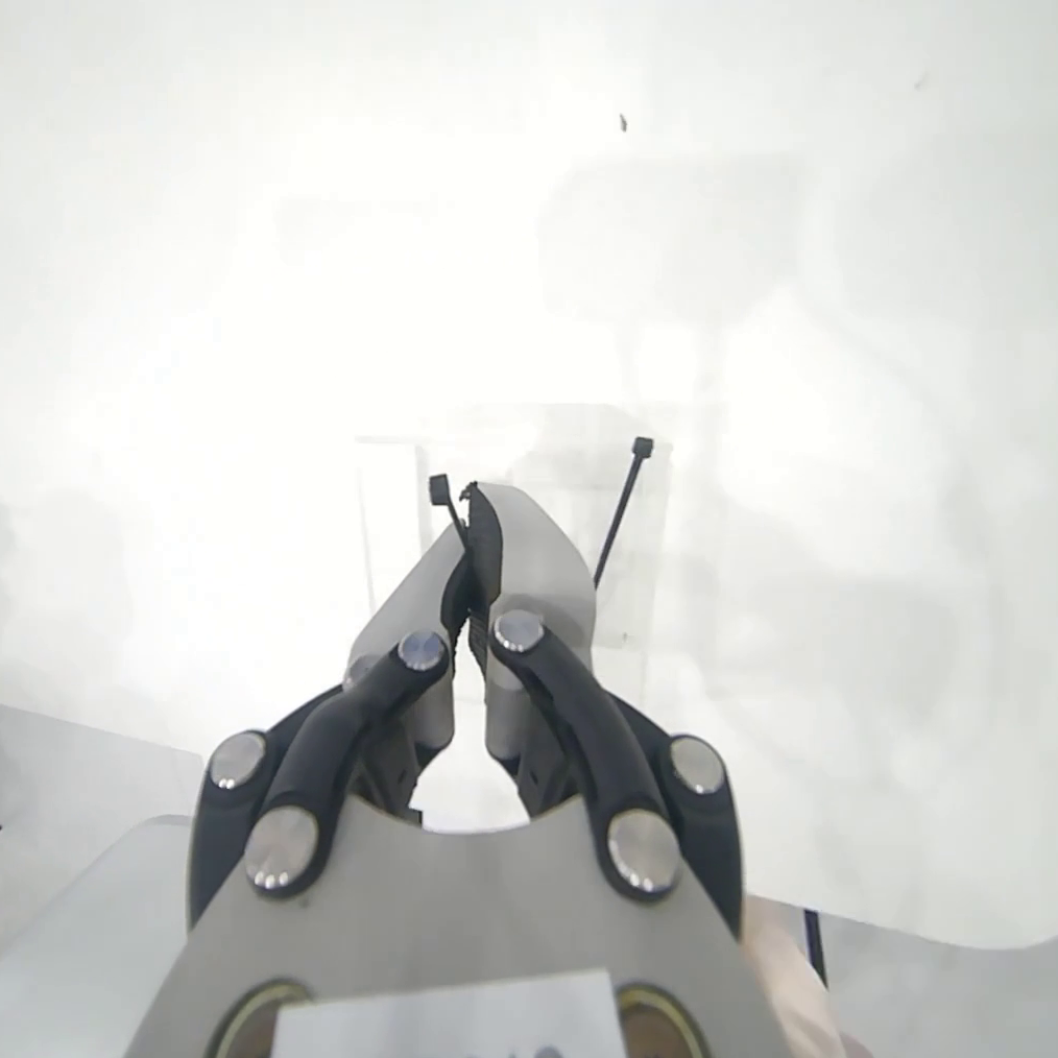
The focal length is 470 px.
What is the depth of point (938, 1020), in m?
1.127
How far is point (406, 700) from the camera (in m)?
0.081
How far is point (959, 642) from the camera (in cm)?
15.9
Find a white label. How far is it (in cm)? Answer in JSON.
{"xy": [543, 1038], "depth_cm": 4.4}
